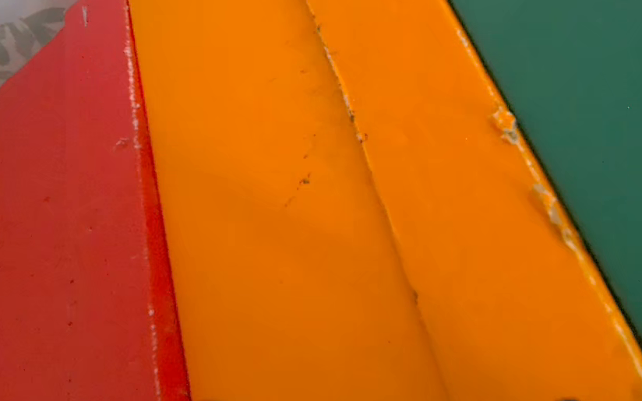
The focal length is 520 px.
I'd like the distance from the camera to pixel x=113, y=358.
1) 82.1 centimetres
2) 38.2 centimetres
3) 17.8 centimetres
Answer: 3
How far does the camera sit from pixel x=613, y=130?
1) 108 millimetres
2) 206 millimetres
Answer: 1
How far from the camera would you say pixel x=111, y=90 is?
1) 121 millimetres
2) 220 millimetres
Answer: 2
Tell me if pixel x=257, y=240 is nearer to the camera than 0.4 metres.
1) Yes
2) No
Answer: 1
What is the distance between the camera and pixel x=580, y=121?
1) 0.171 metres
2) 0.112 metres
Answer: 2
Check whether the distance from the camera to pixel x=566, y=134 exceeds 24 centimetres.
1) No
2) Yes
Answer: 1
